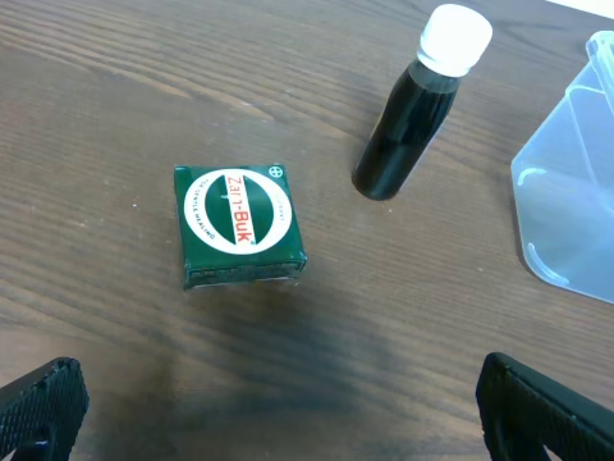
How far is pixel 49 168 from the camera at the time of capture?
0.231 m

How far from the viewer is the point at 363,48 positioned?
15.02 inches

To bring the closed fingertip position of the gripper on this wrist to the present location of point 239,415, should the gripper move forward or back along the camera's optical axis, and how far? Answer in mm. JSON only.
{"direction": "forward", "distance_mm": 89}

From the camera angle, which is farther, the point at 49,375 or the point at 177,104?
the point at 177,104

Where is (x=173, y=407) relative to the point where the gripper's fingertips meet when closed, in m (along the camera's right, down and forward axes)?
(-0.050, 0.044, 0.083)

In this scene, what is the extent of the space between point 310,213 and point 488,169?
0.497 ft

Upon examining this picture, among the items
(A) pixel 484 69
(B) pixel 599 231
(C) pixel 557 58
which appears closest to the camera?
(B) pixel 599 231

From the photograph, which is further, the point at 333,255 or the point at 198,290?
the point at 333,255

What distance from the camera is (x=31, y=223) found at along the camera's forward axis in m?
0.209

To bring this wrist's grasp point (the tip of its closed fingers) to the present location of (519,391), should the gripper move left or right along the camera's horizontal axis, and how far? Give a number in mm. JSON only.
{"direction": "right", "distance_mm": 50}

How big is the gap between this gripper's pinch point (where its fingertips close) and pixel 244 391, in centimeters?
10.6

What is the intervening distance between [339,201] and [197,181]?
0.309 ft

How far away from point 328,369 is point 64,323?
12.8cm

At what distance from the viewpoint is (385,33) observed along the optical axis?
0.403 m

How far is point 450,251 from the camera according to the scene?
268 mm

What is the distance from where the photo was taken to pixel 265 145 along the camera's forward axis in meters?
0.282

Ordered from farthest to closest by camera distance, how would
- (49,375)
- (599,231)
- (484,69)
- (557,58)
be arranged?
(557,58), (484,69), (599,231), (49,375)

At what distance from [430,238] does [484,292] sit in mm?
44

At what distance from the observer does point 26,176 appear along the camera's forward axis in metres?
0.224

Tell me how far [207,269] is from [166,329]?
3.6cm

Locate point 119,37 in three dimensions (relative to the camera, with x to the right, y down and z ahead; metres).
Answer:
(-0.147, -0.151, 0.313)

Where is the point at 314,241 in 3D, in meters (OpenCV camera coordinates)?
(0.004, 0.006, 0.247)

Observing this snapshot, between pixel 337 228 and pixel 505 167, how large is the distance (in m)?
0.159

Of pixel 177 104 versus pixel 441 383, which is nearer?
pixel 441 383

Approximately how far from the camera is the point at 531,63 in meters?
0.434

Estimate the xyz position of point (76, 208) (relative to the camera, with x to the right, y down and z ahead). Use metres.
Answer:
(-0.129, -0.012, 0.221)

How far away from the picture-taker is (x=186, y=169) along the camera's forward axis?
0.733 feet
